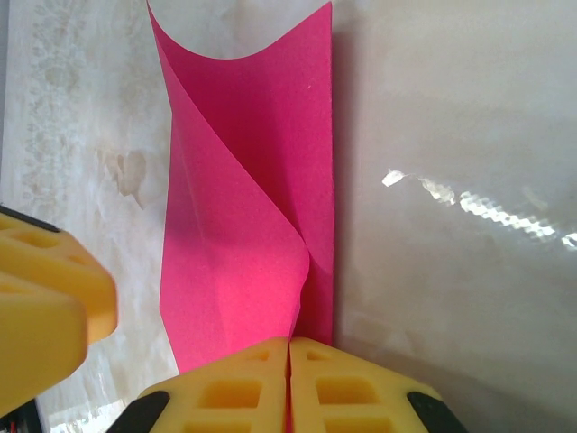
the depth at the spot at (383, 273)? 83 millimetres.
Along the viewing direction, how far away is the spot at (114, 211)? 202 millimetres.
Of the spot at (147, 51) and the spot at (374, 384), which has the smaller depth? The spot at (374, 384).
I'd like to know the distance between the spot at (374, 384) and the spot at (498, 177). 46 millimetres.
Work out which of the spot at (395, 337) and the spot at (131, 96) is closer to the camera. The spot at (395, 337).
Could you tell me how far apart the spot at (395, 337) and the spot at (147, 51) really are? 171 millimetres.
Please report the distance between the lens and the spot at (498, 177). 66 millimetres.
